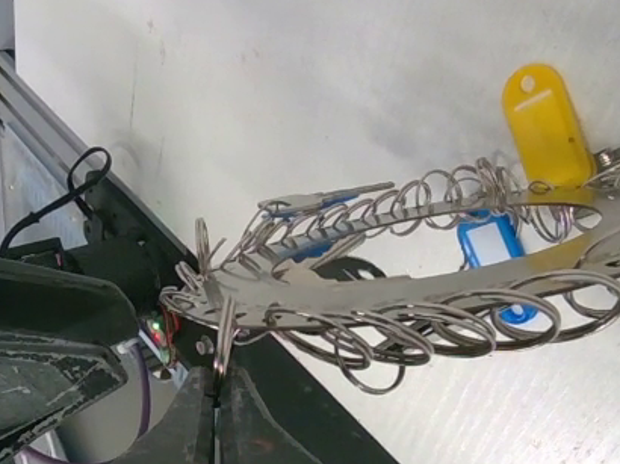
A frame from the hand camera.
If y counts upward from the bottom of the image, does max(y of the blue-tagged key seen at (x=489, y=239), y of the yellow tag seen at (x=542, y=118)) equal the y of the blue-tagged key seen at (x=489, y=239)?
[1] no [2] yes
1
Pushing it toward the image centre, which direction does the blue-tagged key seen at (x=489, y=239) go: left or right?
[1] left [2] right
1
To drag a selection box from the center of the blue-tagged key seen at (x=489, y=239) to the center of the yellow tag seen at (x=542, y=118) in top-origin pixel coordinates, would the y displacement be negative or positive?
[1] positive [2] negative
2
